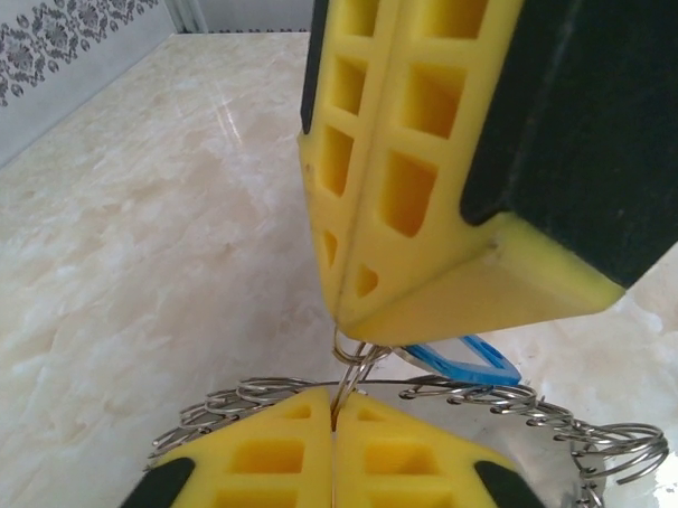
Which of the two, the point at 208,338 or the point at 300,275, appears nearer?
the point at 208,338

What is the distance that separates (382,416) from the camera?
0.260 feet

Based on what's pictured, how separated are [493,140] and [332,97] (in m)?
0.036

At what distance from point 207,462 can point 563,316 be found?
0.185 feet

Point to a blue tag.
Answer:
[464, 360]

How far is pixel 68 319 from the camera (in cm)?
31.8

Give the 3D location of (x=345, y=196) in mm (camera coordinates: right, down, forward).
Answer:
(1, -9, 69)

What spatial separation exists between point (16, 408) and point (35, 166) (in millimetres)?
313

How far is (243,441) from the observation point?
0.232ft

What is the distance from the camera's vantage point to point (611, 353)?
0.236 m

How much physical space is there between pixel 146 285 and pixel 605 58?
0.336m

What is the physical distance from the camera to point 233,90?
1.697ft

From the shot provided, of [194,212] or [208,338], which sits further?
[194,212]

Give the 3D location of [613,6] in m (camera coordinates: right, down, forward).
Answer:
(0.023, -0.021, 0.037)

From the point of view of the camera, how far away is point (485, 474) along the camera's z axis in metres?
0.061

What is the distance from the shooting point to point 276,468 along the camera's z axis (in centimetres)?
7.4

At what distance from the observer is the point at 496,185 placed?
0.043m

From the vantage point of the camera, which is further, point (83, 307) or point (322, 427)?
point (83, 307)
